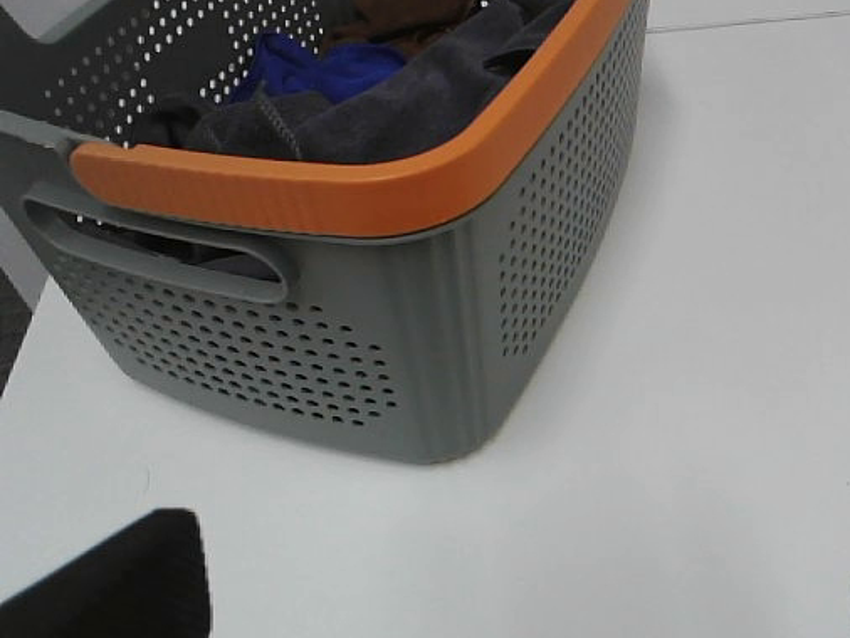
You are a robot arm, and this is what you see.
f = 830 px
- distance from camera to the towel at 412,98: 0.51 m
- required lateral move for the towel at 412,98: left
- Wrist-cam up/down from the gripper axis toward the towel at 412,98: up
